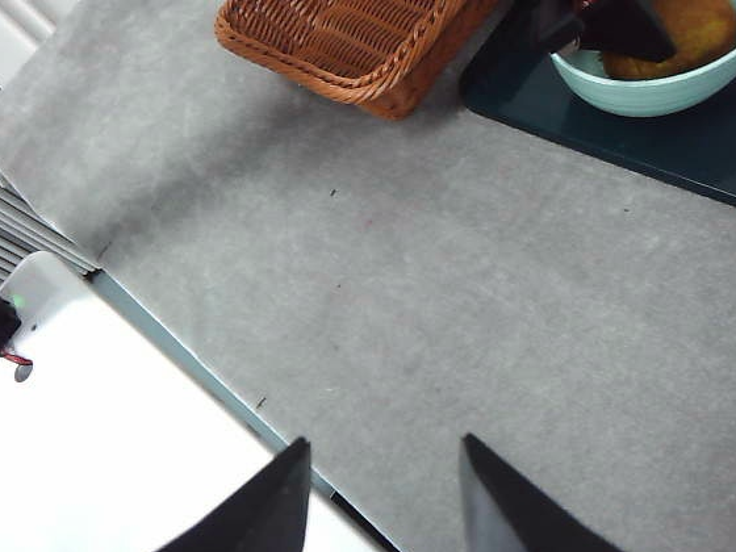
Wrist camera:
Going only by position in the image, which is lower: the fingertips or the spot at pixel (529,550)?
In the image, the spot at pixel (529,550) appears lower than the fingertips.
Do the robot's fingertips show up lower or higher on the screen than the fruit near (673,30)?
In the picture, the robot's fingertips appear lower than the fruit near (673,30).
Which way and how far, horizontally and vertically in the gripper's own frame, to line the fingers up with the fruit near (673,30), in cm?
Go 15.4 centimeters to the right and 9.8 centimeters up.
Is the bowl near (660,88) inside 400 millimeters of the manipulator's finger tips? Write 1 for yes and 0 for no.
1
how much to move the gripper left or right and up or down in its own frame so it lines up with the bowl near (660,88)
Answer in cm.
To center the bowl near (660,88) on the tool axis, the gripper moves 13.9 centimeters to the right and 6.9 centimeters up.
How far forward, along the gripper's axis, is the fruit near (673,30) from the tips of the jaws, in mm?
244 millimeters ahead.
